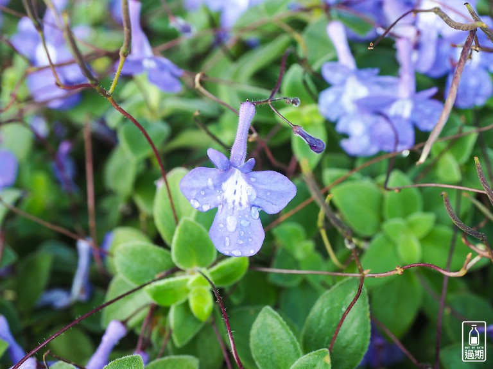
Query: how wide would u say the green leaf @ (x=166, y=207) is
Result: I'd say 0.5 in.
Query: Camera distance of the green leaf @ (x=166, y=207)?
Result: Looks like 8.8 in.
Query: How far from the camera would you say the purple flower @ (x=237, y=194) is?
Result: Roughly 7.4 in.
Query: Before I do anything, I need to know how wide the pale purple petal @ (x=237, y=231) is.
Result: About 0.5 in across.
Query: Give me the width of the purple flower @ (x=237, y=194), please.
Result: About 1.1 in.
Query: Depth estimate for the pale purple petal @ (x=237, y=231), please.
Result: Maybe 7.2 in.
